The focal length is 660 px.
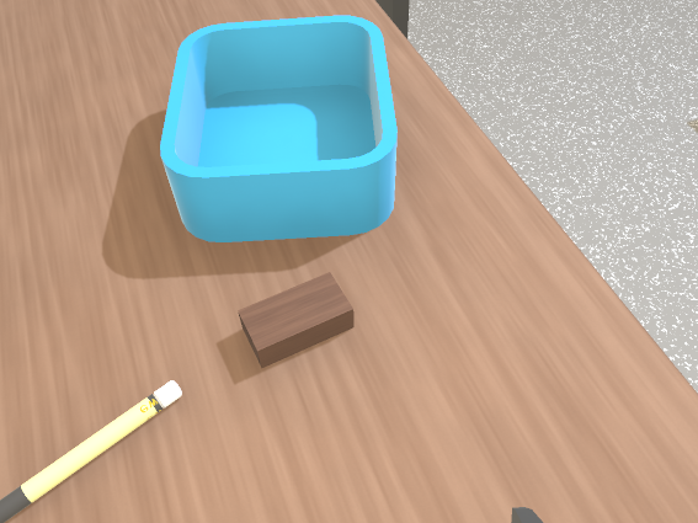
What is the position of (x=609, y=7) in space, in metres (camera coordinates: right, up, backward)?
(0.768, 0.748, -1.979)

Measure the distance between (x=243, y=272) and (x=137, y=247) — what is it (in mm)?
57

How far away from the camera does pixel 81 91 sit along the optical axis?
40.5 cm

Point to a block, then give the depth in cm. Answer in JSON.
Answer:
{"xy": [296, 319], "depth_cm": 27.8}

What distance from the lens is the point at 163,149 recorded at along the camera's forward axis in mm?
302

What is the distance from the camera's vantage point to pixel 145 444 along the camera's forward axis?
0.260 metres

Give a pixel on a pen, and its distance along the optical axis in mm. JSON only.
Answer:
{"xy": [65, 465], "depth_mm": 248}

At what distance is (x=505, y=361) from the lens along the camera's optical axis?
28.1cm

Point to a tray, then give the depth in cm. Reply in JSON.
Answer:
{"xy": [281, 118], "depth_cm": 37.8}

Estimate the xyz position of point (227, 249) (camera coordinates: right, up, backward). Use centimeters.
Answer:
(-6.0, 0.6, -32.2)

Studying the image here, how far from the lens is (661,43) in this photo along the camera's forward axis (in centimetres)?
186.0

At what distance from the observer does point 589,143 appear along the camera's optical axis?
1.618 m

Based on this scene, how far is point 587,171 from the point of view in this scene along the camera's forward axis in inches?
61.35

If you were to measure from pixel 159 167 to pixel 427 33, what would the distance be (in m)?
1.715

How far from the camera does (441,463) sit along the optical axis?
10.00 inches
